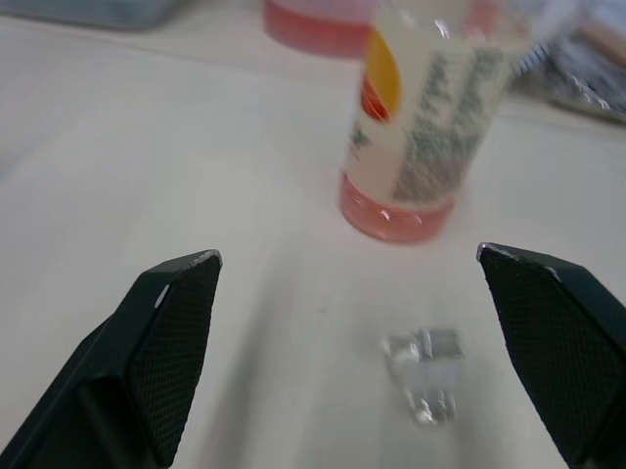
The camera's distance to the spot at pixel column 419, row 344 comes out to 0.163m.
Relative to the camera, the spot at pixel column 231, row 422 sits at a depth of 0.138m.
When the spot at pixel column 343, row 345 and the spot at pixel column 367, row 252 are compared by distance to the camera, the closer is the spot at pixel column 343, row 345.
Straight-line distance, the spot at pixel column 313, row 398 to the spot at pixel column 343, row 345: 0.026m.
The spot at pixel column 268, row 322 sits 0.168m from the camera.
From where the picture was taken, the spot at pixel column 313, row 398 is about 0.146m away.
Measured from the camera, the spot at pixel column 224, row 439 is 0.133m away.
